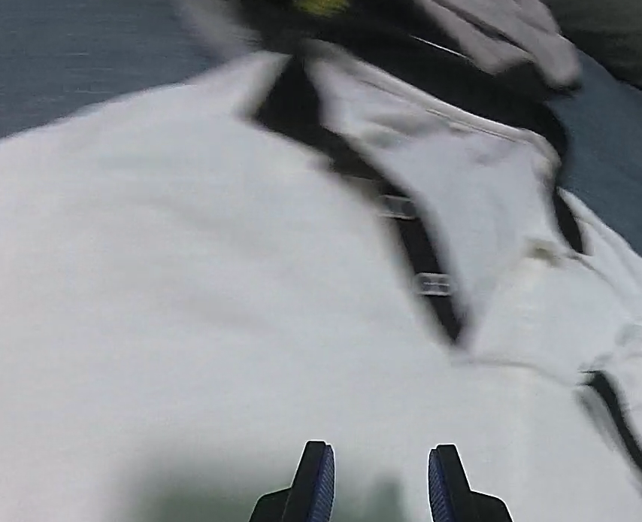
Which is the more distant of the surface at column 398, row 34 and the surface at column 348, row 492? Answer: The surface at column 398, row 34 lies farther out.
Estimate the true distance between the surface at column 348, row 492 and the surface at column 398, row 34. Answer: Looks like 27.3cm.
which one closer to camera, the surface at column 574, row 313 or the surface at column 472, row 397? Answer: It's the surface at column 472, row 397.
Looking at this photo, would you say the surface at column 559, row 174 is nearer to the camera than the surface at column 210, row 153? Answer: no
How far from the camera would you say the surface at column 628, row 499 is? Answer: That's 19.1cm.
Checking: how far is the surface at column 559, row 174 from the surface at column 472, row 397? Answer: It's about 21.3cm.
What's the length of the vector from the surface at column 628, row 499 to the surface at column 210, row 153? Answer: Estimated: 29.4cm.
